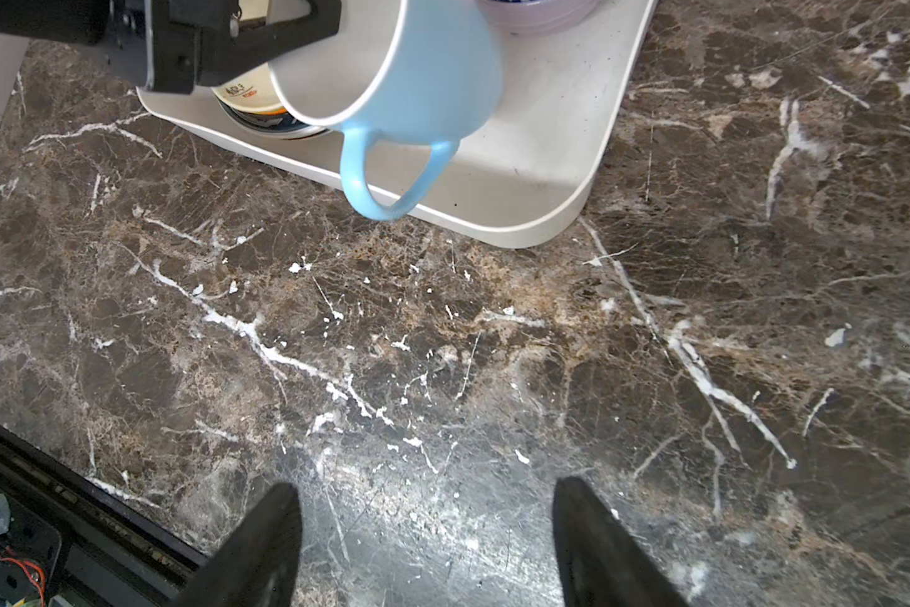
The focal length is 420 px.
Input: Along the approach vector, what's the offset from the TCP to the lilac bowl at (549, 14)? Measure in meters. Leave out the unit.
Output: 0.226
Input: How far do I shift left or right to line up with the lilac bowl at (549, 14)? Measure in meters.
Output: 0.076 to the right
Input: As seen by the hand camera, should the hand move up or down to line up on the lilac bowl at (549, 14)?
Output: up
